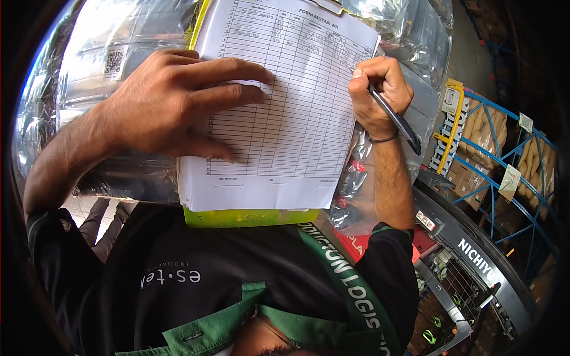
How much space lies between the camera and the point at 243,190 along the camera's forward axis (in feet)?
0.75

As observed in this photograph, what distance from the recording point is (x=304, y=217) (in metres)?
0.32

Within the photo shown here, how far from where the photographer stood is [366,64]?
17.6cm

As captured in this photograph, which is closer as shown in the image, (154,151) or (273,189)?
(154,151)

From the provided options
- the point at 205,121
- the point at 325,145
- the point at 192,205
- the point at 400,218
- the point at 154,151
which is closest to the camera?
the point at 154,151

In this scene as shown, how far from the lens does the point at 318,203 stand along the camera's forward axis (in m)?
0.29

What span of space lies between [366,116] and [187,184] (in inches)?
9.34

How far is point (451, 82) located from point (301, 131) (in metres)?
4.03

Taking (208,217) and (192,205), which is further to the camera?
(208,217)

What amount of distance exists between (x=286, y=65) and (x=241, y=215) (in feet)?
0.69

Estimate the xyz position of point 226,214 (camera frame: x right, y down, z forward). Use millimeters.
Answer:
(-94, 50, 254)

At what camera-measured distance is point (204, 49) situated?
126 millimetres

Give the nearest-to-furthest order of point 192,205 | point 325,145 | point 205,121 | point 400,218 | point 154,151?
1. point 154,151
2. point 205,121
3. point 192,205
4. point 325,145
5. point 400,218

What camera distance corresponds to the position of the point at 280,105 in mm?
187

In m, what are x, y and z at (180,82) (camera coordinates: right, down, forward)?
(-0.075, -0.067, 0.095)

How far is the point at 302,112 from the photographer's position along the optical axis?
0.20 meters

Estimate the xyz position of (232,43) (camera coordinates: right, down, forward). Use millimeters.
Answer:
(-57, -134, 134)

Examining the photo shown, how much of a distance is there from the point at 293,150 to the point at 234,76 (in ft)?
0.39

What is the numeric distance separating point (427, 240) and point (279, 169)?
189.2cm

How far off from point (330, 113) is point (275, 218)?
7.02 inches

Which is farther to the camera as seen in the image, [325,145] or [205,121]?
[325,145]

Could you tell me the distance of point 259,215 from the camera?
27.5 cm

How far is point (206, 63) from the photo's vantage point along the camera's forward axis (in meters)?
0.10
